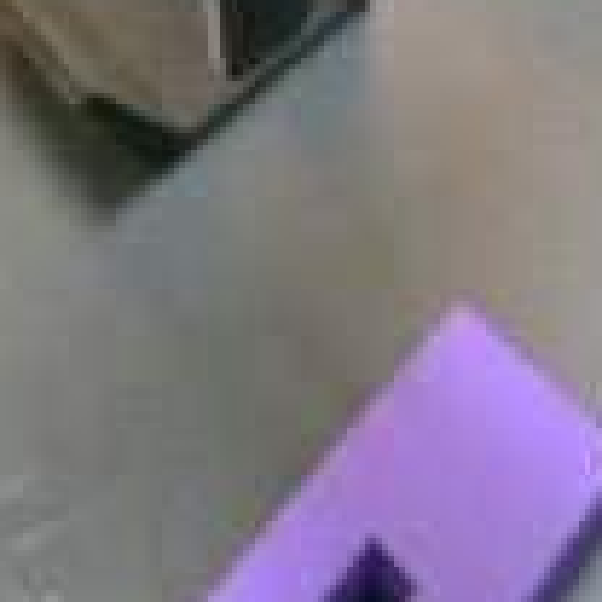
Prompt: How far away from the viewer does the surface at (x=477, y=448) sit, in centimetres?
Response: ~20 centimetres

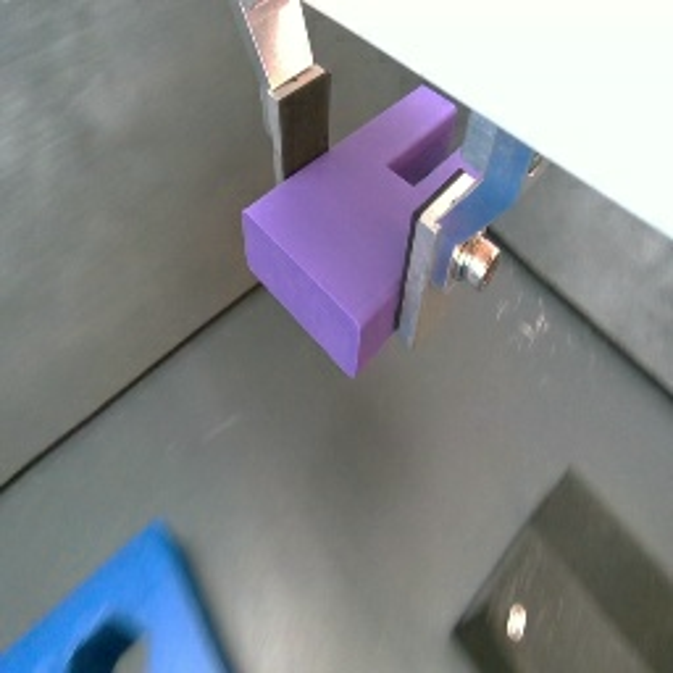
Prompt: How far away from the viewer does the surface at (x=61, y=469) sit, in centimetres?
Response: ~30 centimetres

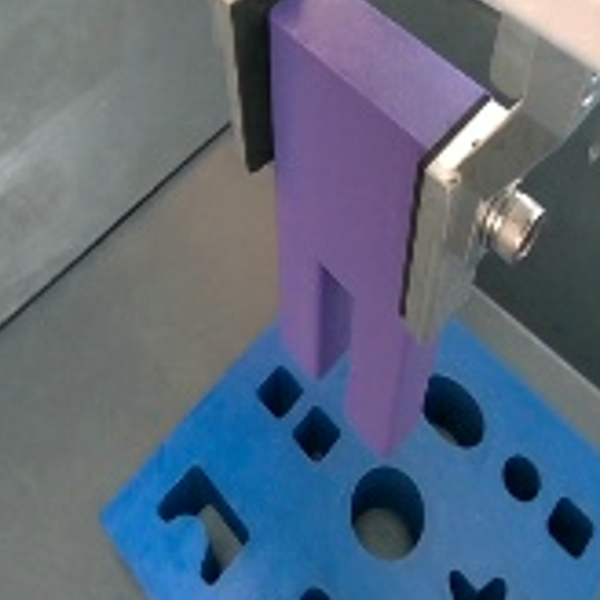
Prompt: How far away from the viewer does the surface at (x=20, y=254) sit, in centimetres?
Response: ~46 centimetres

